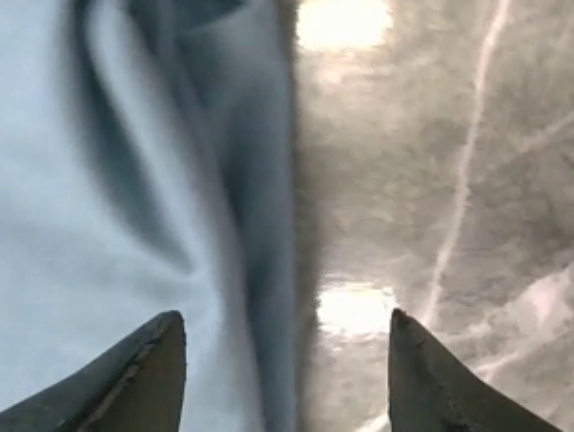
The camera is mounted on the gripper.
From where this photo was taken, how far away is the spot at (286, 255)?
[a] 29.0 cm [b] 19.8 cm
-> b
Determine the distance from the spot at (398, 328) to the spot at (535, 210).
[a] 6.4 cm [b] 15.4 cm [c] 23.9 cm [d] 10.0 cm
-> a
Find the real distance, not the image one, between the spot at (99, 88) and the spot at (286, 255).
[a] 3.3 cm [b] 6.3 cm [c] 1.7 cm [d] 12.1 cm
-> b
Camera-to-spot at (122, 259) range?
[a] 34.6 cm [b] 18.9 cm
-> b
Which one's further back, the spot at (535, 210) or the spot at (398, 328)?
[a] the spot at (398, 328) [b] the spot at (535, 210)
-> b
Give me the depth of the spot at (367, 132).
[a] 9.9 cm [b] 18.7 cm
-> b
